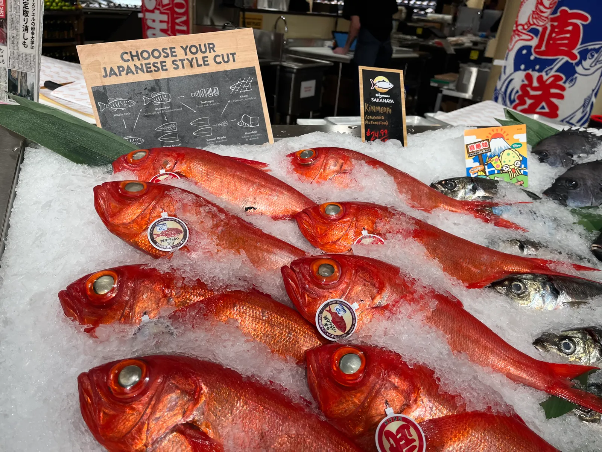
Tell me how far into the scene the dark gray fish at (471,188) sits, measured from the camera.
approx. 800 millimeters
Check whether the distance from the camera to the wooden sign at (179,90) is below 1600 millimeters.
yes
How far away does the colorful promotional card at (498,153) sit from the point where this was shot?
approx. 865 millimeters
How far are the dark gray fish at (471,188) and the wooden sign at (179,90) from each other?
approx. 453 millimeters
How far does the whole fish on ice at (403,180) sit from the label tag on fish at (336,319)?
approx. 303 millimeters
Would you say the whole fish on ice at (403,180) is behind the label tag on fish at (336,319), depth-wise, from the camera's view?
yes
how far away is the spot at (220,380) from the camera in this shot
approx. 427 millimeters
